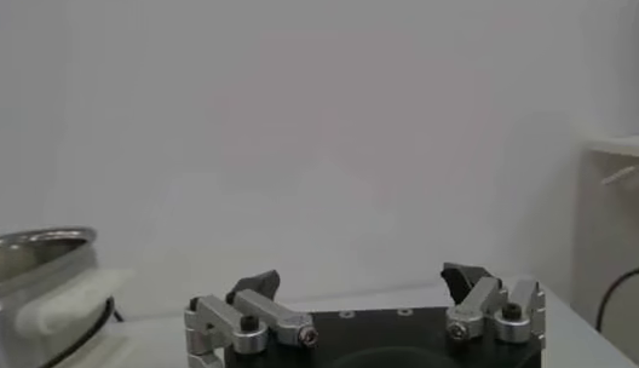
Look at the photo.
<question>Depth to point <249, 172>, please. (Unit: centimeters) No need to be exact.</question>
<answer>66</answer>
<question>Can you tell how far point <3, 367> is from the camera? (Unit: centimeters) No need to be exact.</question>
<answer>29</answer>
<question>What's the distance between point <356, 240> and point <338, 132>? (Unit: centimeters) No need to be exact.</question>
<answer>18</answer>
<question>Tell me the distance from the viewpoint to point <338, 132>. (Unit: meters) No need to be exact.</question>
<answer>0.64</answer>
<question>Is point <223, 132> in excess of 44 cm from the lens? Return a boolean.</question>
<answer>True</answer>
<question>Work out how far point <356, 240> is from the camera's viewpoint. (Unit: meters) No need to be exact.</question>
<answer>0.67</answer>
